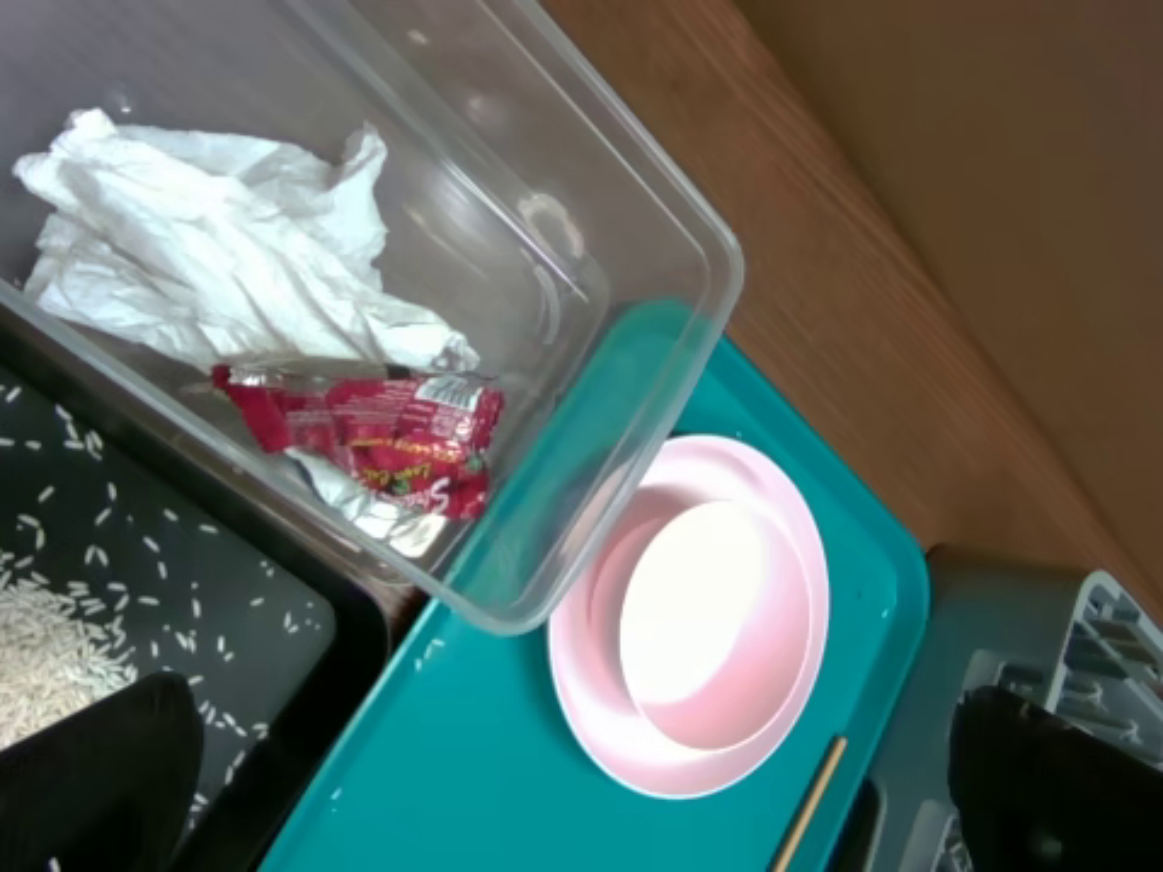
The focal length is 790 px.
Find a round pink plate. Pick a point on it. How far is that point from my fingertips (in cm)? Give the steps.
Where the fingertips would meet: pixel (573, 717), depth ~ 9.5 cm
Round pink plate: pixel (708, 468), depth ~ 42.5 cm
Forward = object depth - fingertip depth = 42.5 - 9.5 = 33.0 cm
Right of the fingertips ~ 6.9 cm
Down from the fingertips ~ -1.8 cm
Distance = sqrt(forward**2 + right**2 + down**2) = sqrt(33.0**2 + 6.9**2 + (-1.8)**2) = 33.8 cm
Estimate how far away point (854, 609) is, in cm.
50.2
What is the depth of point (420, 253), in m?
0.355
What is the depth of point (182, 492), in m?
0.302
